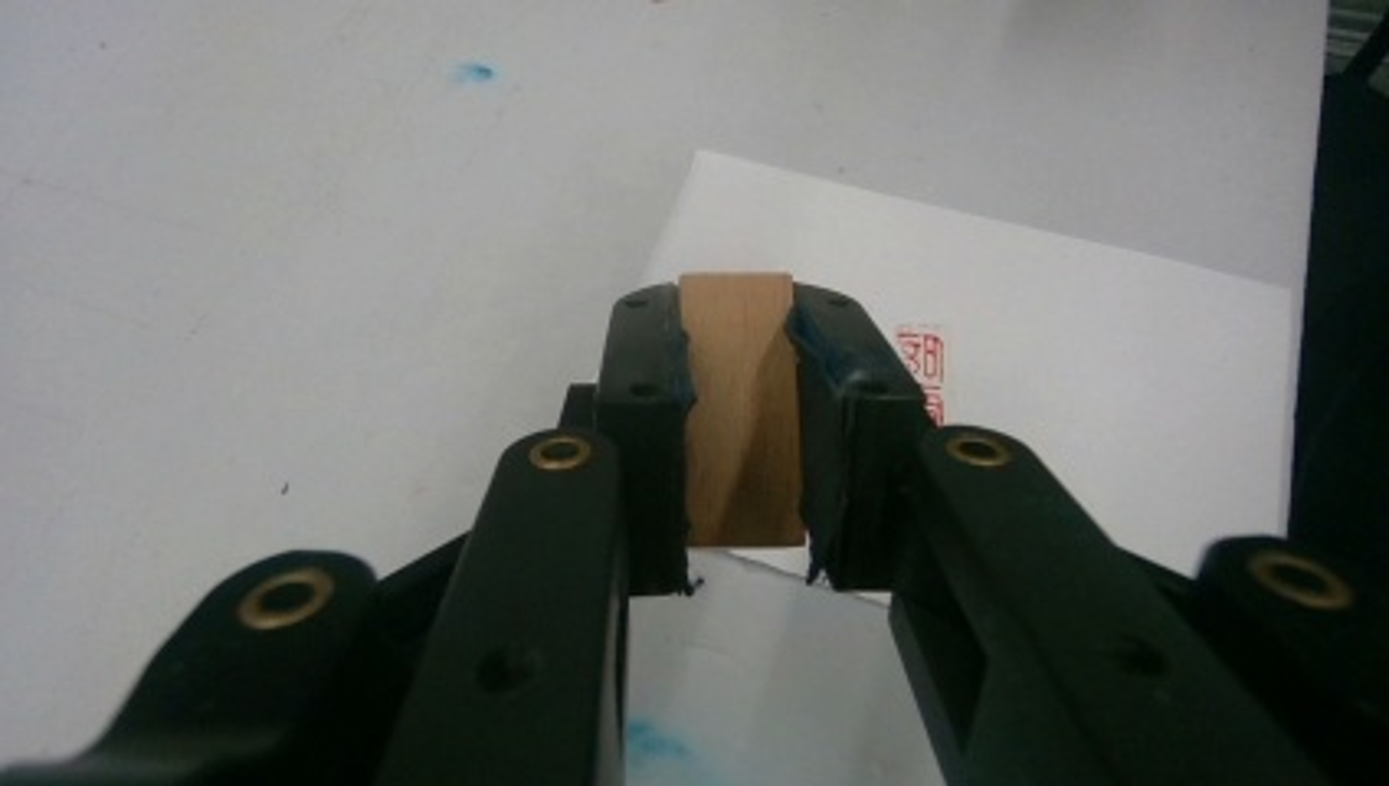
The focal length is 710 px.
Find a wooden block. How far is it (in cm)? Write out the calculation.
Position in the image: (735, 306)
Opposite edges: (736, 277), (747, 546)
Size in pixels = sqrt((747 - 736)^2 + (546 - 277)^2) = 269 px
Actual size: about 3.9 cm
Depth = focal length * actual size / size in pixels = 710 * 3.9 / 269 = 10.3 cm
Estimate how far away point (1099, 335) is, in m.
0.167
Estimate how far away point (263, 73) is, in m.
0.219
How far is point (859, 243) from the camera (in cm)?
18.0
